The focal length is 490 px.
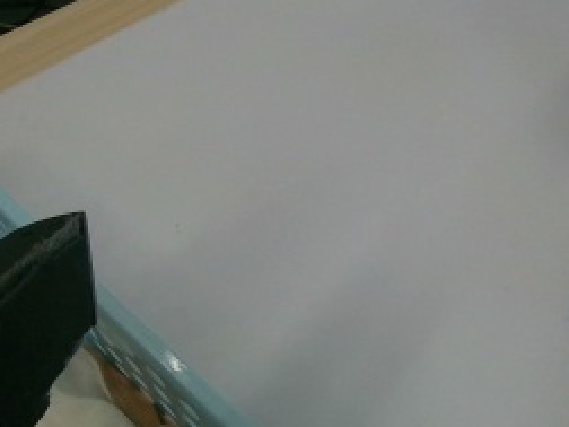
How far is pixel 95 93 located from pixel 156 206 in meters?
0.11

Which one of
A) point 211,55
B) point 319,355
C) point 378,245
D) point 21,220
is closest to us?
point 21,220

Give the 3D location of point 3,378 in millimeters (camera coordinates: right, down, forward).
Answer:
(-36, 21, 64)

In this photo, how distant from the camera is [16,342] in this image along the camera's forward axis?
0.220 feet

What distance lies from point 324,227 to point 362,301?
0.159 feet

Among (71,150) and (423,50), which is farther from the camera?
(423,50)

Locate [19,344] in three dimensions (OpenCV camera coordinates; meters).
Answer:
(-0.036, 0.018, 0.067)

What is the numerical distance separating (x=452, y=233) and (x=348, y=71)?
0.15 meters

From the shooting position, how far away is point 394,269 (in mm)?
262

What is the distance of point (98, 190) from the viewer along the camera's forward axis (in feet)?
0.95

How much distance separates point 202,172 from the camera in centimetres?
29.9

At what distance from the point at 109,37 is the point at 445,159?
27.0 centimetres

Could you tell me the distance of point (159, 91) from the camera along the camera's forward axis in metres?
0.34

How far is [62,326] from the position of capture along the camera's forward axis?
7.8cm

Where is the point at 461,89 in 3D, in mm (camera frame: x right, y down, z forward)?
(129, -90, 350)

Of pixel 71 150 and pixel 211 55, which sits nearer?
pixel 71 150

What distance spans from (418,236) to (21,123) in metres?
0.26

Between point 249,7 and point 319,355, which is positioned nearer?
point 319,355

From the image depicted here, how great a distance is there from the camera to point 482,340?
0.24 metres

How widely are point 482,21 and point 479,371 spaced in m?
0.30

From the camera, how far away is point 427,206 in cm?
28.7

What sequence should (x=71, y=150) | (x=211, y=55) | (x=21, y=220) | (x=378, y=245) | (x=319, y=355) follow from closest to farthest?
(x=21, y=220)
(x=319, y=355)
(x=378, y=245)
(x=71, y=150)
(x=211, y=55)

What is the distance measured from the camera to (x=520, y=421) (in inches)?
8.61
